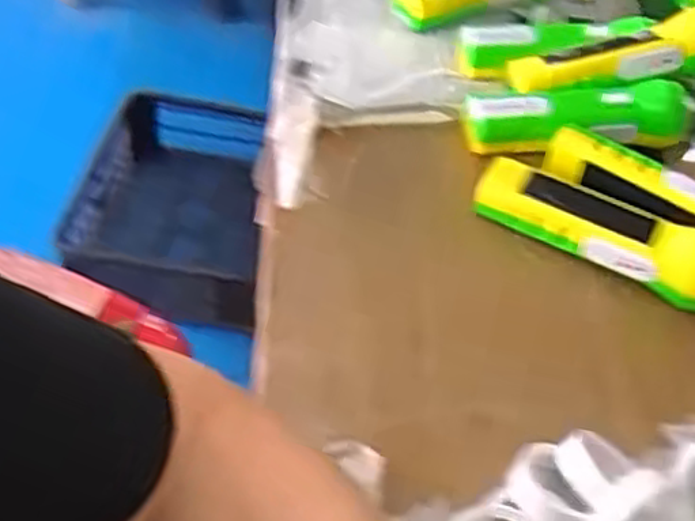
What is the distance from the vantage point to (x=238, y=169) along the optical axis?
4.764 feet

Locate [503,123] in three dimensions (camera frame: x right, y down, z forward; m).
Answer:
(0.108, -0.095, 0.593)

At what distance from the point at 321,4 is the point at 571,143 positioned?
0.238m

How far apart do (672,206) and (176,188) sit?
106.0 cm

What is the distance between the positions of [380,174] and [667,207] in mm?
192

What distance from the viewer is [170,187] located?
148.2cm

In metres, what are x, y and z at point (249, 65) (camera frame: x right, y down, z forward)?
(-0.181, -0.363, 1.638)

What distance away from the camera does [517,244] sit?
56.8cm

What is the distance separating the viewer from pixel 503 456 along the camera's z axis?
47.1 centimetres

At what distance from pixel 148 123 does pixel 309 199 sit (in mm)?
918

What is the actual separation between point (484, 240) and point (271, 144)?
0.504ft

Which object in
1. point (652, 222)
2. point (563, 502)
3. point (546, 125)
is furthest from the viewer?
point (546, 125)

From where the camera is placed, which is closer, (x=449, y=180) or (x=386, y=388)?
(x=386, y=388)

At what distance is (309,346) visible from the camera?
511 mm

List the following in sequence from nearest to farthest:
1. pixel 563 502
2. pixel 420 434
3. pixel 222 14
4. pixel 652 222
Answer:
pixel 563 502 < pixel 420 434 < pixel 652 222 < pixel 222 14

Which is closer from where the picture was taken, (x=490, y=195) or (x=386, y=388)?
(x=386, y=388)

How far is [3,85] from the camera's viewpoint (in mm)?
1733

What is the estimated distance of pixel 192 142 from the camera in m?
1.460

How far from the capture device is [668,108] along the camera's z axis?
606mm

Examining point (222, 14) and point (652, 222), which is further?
point (222, 14)

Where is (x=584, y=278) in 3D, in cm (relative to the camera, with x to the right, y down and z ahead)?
(15.2, 1.1, 54.8)

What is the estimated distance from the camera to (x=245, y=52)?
64.05 inches

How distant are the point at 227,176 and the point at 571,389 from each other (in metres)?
1.030
